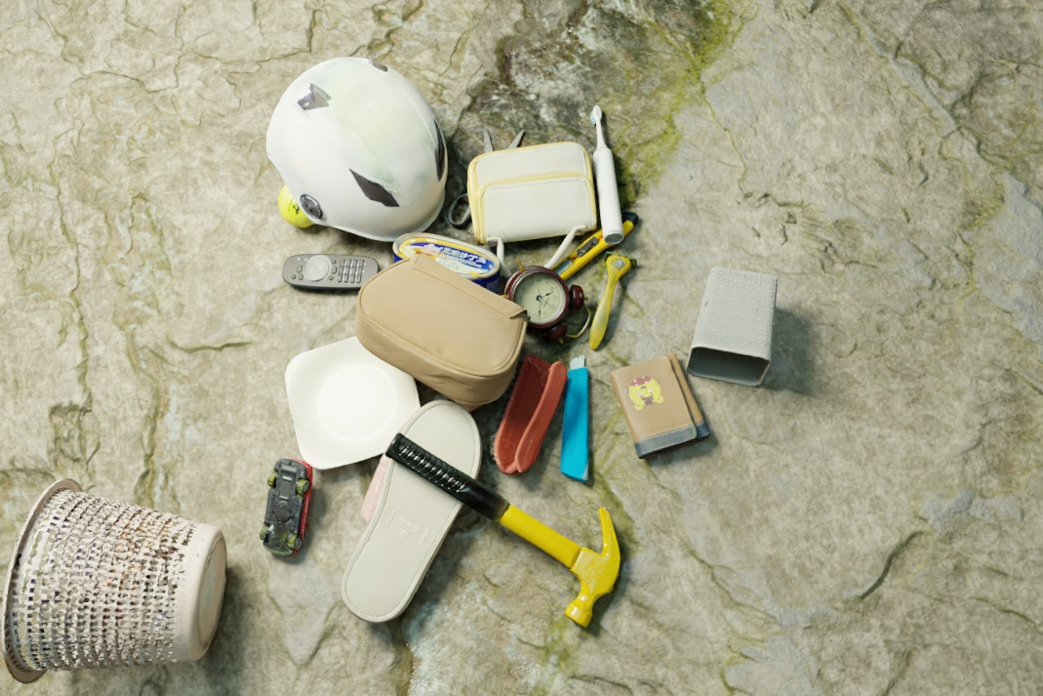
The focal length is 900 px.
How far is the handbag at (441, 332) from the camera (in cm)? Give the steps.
Edges: (359, 290), (515, 373)
True size across the view ~ 21.1 cm
Apparent size = sqrt((515 - 359)**2 + (373 - 290)**2) = 177 px
Distance from the camera = focal length * true size / apparent size = 900 * 21.1 / 177 = 107.3 cm
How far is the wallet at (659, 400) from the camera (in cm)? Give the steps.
Edges: (644, 360), (675, 447)
True size across the view ~ 11.2 cm
Apparent size = sqrt((675 - 644)**2 + (447 - 360)**2) = 92 px
Distance from the camera = focal length * true size / apparent size = 900 * 11.2 / 92 = 109.6 cm
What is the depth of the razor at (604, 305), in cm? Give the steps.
Edges: (629, 256), (589, 346)
True size across the view ~ 12.5 cm
Apparent size = sqrt((629 - 589)**2 + (346 - 256)**2) = 98 px
Distance from the camera = focal length * true size / apparent size = 900 * 12.5 / 98 = 114.8 cm
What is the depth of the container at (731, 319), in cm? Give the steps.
Edges: (745, 270), (724, 381)
True size across the view ~ 13.5 cm
Apparent size = sqrt((745 - 724)**2 + (381 - 270)**2) = 113 px
Distance from the camera = focal length * true size / apparent size = 900 * 13.5 / 113 = 107.5 cm
